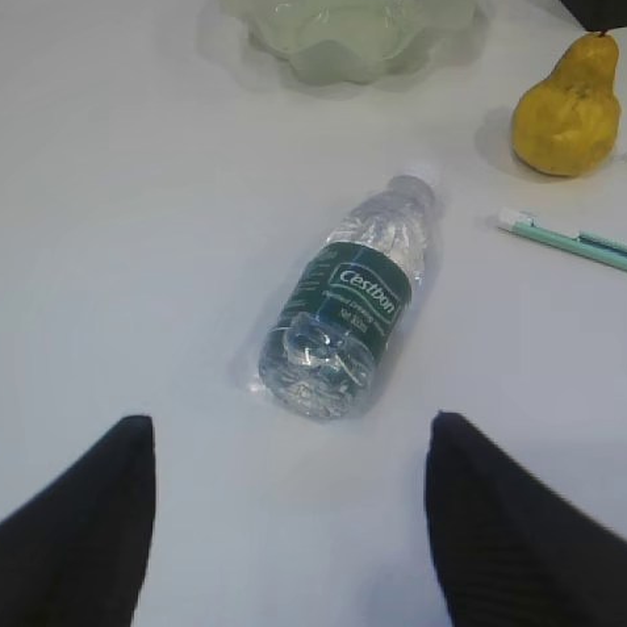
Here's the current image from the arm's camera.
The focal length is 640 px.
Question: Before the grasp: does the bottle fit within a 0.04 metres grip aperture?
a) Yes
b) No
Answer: b) No

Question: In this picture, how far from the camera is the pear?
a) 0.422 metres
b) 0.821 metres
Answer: a) 0.422 metres

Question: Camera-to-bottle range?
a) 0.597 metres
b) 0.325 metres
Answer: b) 0.325 metres

